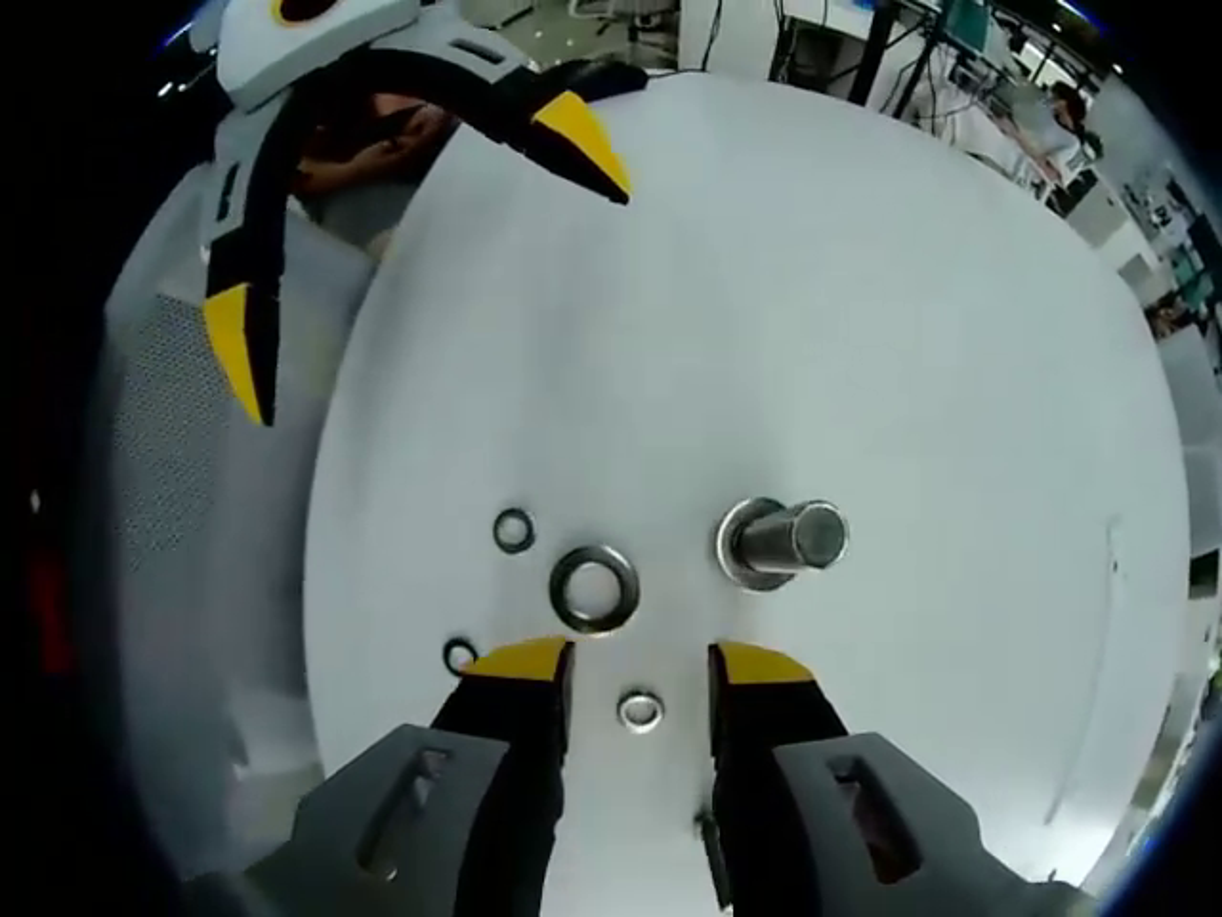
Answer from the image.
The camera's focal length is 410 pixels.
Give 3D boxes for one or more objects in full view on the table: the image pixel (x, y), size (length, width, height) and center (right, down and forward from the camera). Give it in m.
1. metal cylindrical pin: [814, 533]; [0.019, 0.018, 0.066]; [0.054, 0.028, 0.123] m

